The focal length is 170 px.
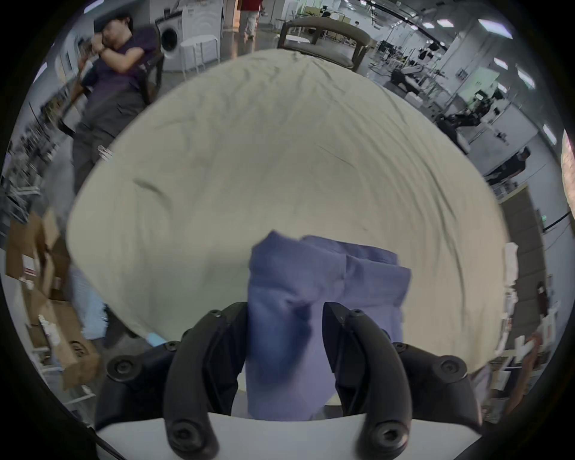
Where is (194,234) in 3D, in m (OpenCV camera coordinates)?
(-0.134, 0.005, 0.220)

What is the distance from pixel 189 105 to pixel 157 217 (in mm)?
316

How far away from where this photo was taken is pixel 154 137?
26.2 centimetres

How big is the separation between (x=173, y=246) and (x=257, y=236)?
0.12 metres

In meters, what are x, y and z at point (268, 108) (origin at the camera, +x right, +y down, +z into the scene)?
(-0.046, -0.287, 0.333)

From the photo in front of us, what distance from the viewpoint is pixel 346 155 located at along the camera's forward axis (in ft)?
1.05

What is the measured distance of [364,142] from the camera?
0.35 meters

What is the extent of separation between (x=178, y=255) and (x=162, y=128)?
30.8cm

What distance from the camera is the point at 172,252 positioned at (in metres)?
0.21

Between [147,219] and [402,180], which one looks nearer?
[147,219]

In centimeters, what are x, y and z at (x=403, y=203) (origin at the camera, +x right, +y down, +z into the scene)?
(25.0, -5.8, 30.8)

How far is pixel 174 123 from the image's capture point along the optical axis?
0.921 feet

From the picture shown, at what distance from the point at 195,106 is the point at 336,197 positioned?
0.40 m

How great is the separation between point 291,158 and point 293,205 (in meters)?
0.10

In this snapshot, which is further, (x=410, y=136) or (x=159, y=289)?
(x=410, y=136)

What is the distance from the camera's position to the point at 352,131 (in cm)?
35.7

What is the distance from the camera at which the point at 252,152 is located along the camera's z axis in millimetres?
280

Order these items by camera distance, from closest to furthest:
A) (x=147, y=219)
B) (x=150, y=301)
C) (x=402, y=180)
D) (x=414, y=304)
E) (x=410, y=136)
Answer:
1. (x=150, y=301)
2. (x=147, y=219)
3. (x=414, y=304)
4. (x=402, y=180)
5. (x=410, y=136)

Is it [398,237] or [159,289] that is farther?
[398,237]

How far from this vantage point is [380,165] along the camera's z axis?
0.33m

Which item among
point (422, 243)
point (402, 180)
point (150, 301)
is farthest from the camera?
point (402, 180)

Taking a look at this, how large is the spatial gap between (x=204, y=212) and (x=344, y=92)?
0.60 m

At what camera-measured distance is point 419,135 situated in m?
0.47
